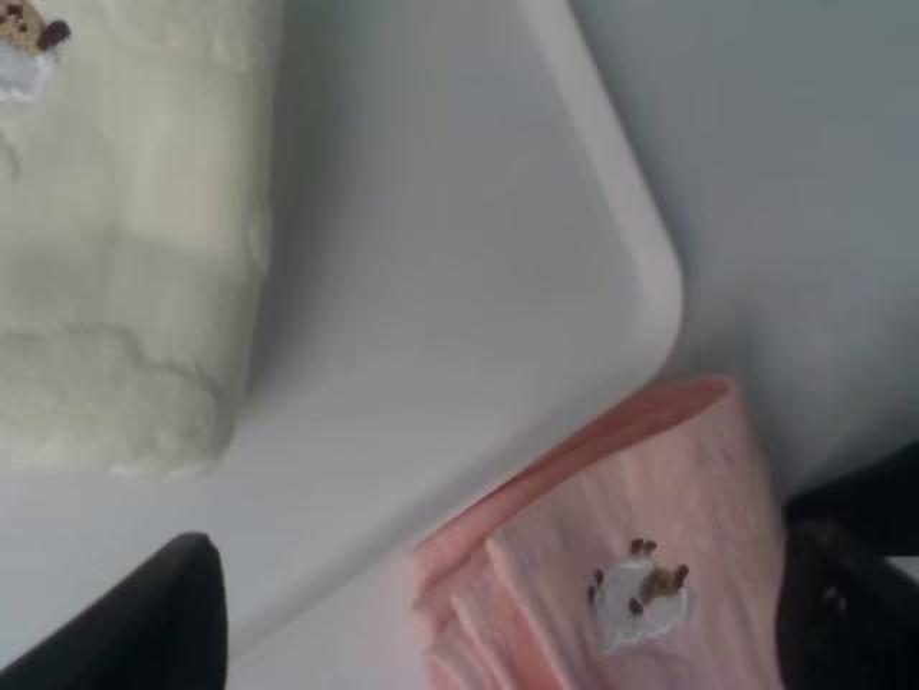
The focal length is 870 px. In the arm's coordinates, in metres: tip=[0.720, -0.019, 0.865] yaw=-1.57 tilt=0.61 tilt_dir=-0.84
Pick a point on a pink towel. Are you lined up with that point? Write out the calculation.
Pink towel: pixel (668, 467)
Spot straight below the gripper: (260, 459)
Gap right in the picture ≈ 0.126 m
Gap up in the picture ≈ -0.009 m
Picture right, in the arm's axes = (cos(yaw), sin(yaw)) = (cos(-1.57), sin(-1.57)) = (0.001, -1.000)
Picture up, in the arm's axes = (-sin(yaw), cos(yaw)) = (1.000, 0.001)
Move = gap right × picture right + gap up × picture up = 0.126 × (0.001, -1.000) + (-0.009) × (1.000, 0.001) = (-0.009, -0.126) m
New position = tip + move = (0.720, -0.019) + (-0.009, -0.126) = (0.711, -0.145) m
Distance to move = √((-0.009)² + (-0.126)²) = 0.126 m
Lined up (within 0.02 m)? 0.126 ≥ 0.02, so no
